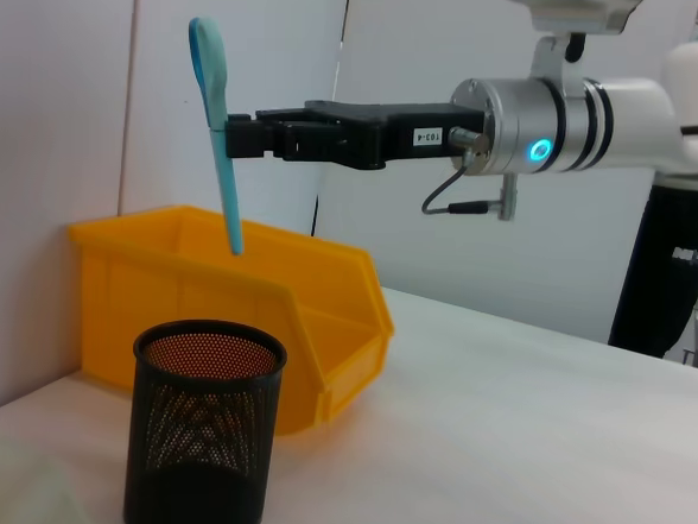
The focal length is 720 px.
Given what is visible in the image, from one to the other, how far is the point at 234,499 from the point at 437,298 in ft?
1.936

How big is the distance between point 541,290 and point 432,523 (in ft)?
1.655

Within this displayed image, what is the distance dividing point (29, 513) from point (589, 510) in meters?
0.350

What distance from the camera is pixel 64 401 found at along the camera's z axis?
52.6 cm

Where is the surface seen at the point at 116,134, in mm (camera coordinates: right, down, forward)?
(-176, -97, 555)

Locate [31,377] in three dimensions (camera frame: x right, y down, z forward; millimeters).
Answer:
(-232, 84, 534)

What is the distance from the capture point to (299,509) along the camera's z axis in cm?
44.4

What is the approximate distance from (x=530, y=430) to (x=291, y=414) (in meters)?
0.217

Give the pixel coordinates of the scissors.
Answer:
(219, 141)

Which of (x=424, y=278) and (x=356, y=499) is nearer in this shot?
(x=356, y=499)

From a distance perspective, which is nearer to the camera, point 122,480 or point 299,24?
point 122,480

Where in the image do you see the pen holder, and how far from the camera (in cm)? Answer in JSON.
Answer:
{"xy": [204, 434], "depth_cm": 37.3}

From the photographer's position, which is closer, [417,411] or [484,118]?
[484,118]

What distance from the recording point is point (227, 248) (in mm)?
628

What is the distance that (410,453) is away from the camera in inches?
20.82

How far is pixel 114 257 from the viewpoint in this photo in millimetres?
514

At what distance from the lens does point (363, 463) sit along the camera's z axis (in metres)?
0.504

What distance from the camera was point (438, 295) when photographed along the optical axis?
0.946 meters

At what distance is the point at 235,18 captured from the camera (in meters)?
0.665
